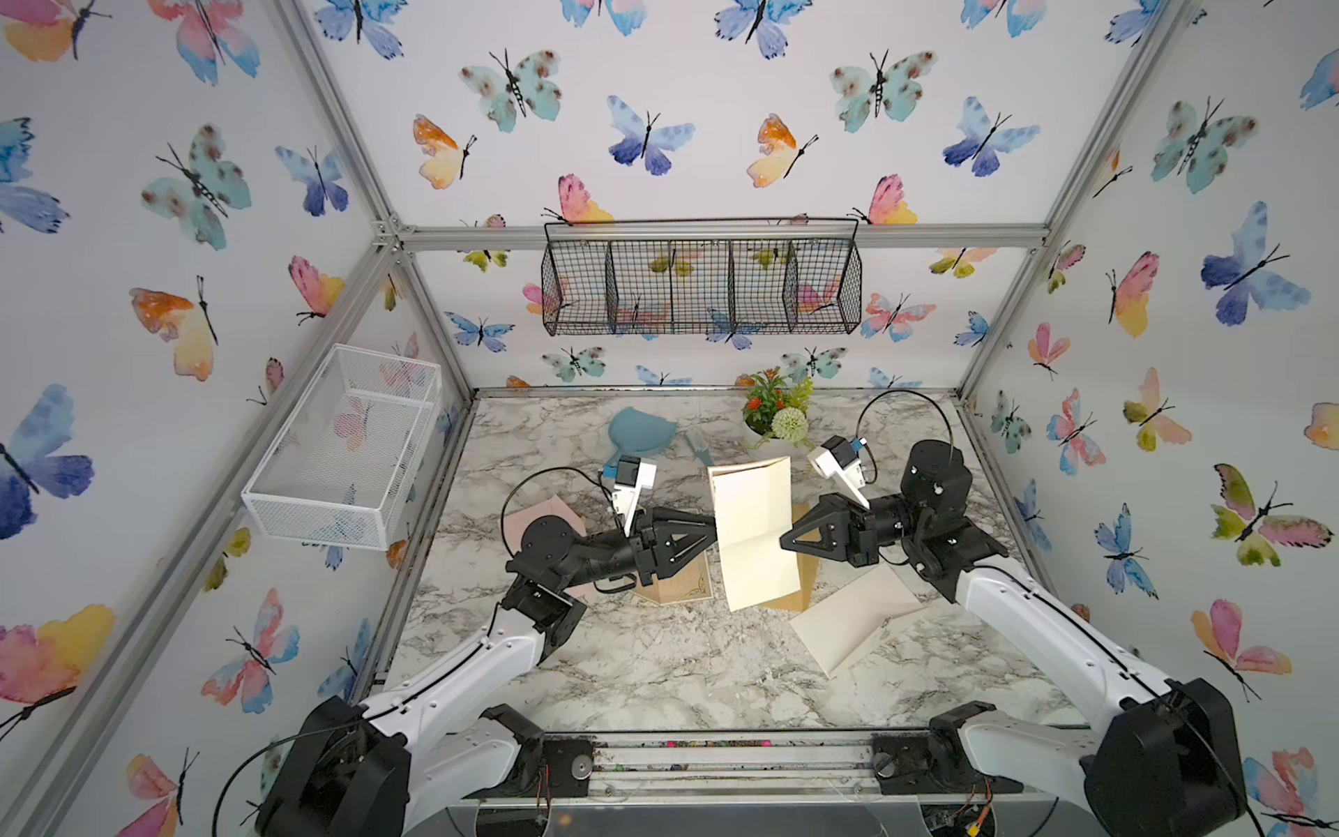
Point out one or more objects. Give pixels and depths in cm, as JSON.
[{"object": "cream white envelope", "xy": [831, 630], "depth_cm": 88.2}, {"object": "aluminium base rail", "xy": [648, 768], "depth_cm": 76.7}, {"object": "white pot with artificial plant", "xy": [775, 406], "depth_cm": 99.8}]
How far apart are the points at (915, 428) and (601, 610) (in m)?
0.775
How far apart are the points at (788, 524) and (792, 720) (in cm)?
36.8
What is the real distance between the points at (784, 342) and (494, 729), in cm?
91.6
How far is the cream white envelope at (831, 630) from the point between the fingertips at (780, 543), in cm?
33.3
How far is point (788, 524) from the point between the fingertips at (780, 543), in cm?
2.7
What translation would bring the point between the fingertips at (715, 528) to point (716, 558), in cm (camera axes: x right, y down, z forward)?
0.0, 3.1, -2.7
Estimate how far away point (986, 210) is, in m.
0.940
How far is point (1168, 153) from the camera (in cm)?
73.3
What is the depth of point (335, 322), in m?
0.788
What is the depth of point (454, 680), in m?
0.491
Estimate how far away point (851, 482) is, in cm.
62.4
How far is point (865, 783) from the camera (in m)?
0.747
